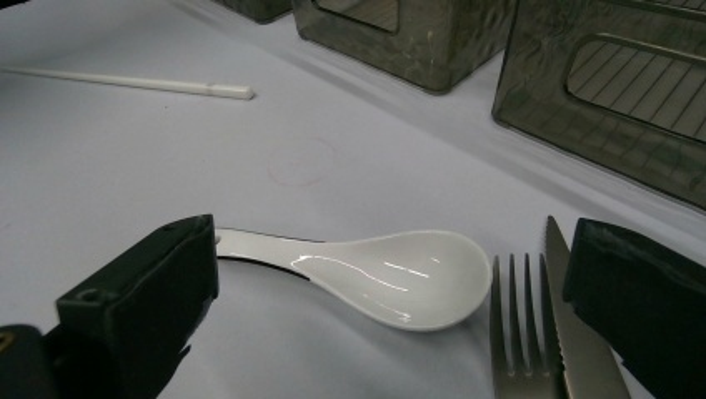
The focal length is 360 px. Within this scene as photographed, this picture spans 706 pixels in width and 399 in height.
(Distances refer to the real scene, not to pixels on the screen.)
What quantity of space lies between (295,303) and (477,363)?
2.89 inches

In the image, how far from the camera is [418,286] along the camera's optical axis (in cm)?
14.2

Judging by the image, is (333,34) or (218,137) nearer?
(218,137)

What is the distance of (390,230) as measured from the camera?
0.552ft

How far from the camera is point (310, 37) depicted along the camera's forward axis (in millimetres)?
287

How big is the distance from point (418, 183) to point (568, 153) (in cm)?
7.9

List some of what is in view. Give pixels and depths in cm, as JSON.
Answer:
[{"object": "knife", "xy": [573, 341], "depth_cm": 12.4}, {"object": "white spoon", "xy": [400, 275], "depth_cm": 14.6}, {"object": "fork", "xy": [515, 333], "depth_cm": 13.0}]

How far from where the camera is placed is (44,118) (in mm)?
262

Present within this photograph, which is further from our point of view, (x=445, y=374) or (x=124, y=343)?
(x=445, y=374)

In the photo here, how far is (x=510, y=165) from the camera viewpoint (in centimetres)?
18.5

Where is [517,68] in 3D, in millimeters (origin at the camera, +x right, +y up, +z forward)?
(82, 66, 179)

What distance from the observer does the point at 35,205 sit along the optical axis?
0.677 ft

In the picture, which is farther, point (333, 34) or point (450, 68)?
point (333, 34)

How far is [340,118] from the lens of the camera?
0.224m

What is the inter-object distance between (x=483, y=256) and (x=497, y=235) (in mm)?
35

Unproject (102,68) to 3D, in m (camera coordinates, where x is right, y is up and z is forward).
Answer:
(-0.210, 0.111, 0.302)

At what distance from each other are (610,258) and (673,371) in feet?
0.070

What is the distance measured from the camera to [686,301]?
6.1 centimetres
